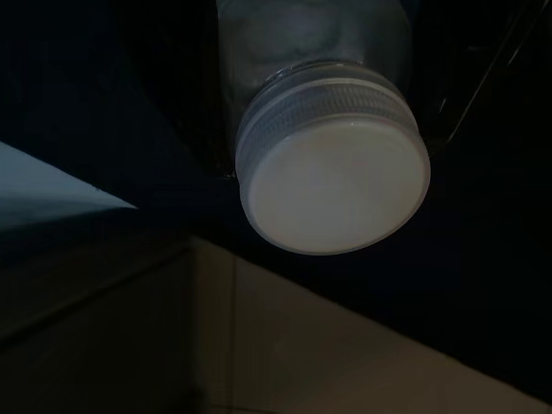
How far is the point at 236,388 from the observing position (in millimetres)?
768

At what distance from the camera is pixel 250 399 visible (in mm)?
767

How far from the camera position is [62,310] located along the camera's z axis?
35.7 cm

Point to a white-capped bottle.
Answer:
[333, 166]

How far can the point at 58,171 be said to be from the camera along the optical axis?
710 millimetres

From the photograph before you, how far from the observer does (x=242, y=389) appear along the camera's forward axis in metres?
0.77

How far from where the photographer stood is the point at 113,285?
1.445 feet

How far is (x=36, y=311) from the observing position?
13.03 inches

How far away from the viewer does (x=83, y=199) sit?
2.344 feet
